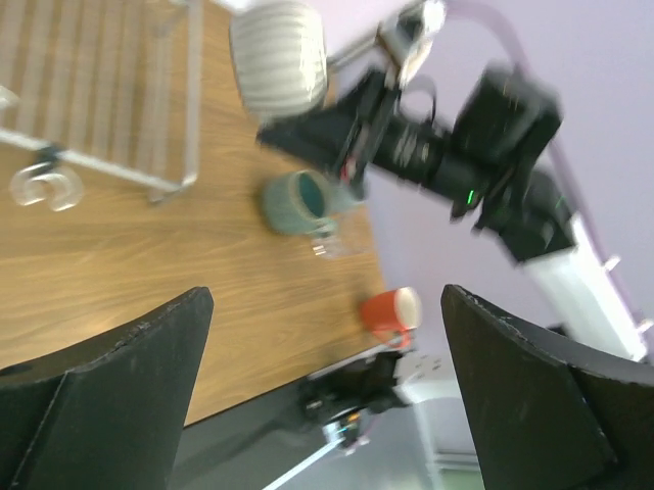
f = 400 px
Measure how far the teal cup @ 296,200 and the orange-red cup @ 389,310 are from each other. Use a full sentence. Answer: distance from the teal cup @ 296,200 to the orange-red cup @ 389,310 is roughly 29.8cm
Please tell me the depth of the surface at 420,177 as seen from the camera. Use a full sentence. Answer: In this image, the depth of the surface at 420,177 is roughly 35.3cm.
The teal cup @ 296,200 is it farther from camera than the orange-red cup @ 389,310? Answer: no
